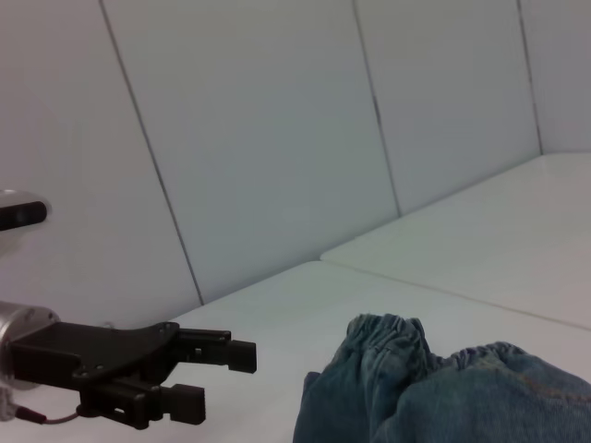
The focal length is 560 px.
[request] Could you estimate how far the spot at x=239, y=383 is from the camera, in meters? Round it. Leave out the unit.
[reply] 0.59
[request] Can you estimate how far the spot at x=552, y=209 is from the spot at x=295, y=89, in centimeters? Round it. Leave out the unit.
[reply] 43
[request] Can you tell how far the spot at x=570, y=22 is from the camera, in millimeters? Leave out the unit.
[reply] 995
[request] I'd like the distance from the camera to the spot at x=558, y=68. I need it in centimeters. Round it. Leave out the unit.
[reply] 105
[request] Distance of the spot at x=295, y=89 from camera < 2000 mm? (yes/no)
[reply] yes
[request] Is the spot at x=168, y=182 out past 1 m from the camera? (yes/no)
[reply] no
